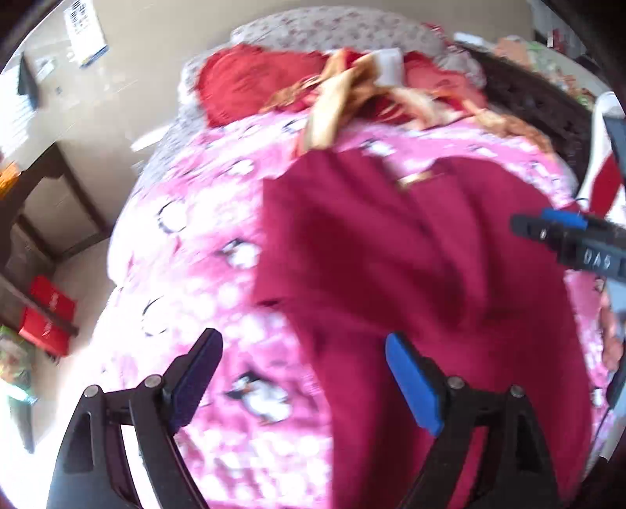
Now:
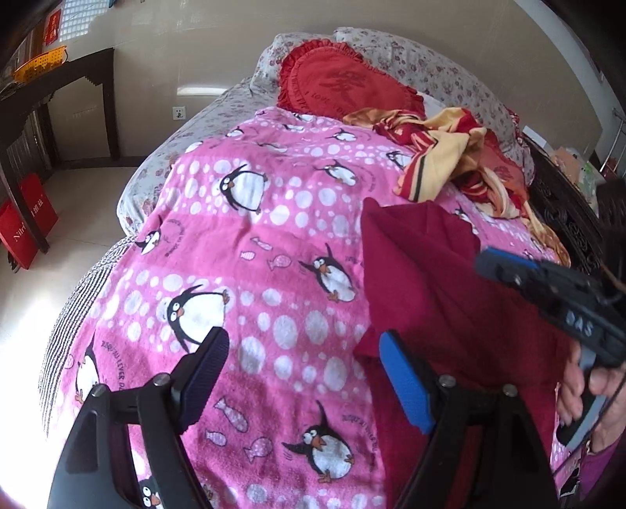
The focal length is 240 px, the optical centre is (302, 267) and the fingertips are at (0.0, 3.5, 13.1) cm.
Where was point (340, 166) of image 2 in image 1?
[241, 160]
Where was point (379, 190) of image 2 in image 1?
[275, 163]
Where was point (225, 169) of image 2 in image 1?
[157, 208]
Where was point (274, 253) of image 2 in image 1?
[193, 254]
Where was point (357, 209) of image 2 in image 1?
[254, 189]
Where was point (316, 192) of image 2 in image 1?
[219, 193]
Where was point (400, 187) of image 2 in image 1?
[294, 151]
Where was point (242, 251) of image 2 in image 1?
[175, 262]
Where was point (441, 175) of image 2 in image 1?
[330, 119]
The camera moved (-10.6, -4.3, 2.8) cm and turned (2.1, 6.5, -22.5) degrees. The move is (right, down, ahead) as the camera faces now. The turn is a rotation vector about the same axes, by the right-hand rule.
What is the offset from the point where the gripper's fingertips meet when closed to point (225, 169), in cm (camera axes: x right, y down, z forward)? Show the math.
Match in image 1: (157, 208)
Lens distortion: too large to triangulate
Depth ≈ 23.4 cm
Right of the camera ≈ -8.3 cm
Down from the camera ≈ -10.6 cm
From the fingertips = (right, down, depth) − fingertips = (-8.3, -10.6, 23.4) − (0.0, 3.5, 13.1) = (-8.3, -14.1, 10.3) cm
Is that point where the fingertips would close? no
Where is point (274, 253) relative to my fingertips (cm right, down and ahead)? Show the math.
Match in image 1: (193, 254)
Lens distortion: too large to triangulate
Depth ≈ 19.8 cm
Right of the camera = (x − centre x) × depth ÷ focal length = (274 − 302) × 19.8 ÷ 240 = -2.3 cm
Down from the camera = (y − centre y) × depth ÷ focal length = (253 − 267) × 19.8 ÷ 240 = -1.2 cm
From the fingertips = (right, down, depth) − fingertips = (-2.3, -1.2, 19.8) − (0.0, 3.5, 13.1) = (-2.3, -4.7, 6.7) cm
Is that point where the fingertips would close? no
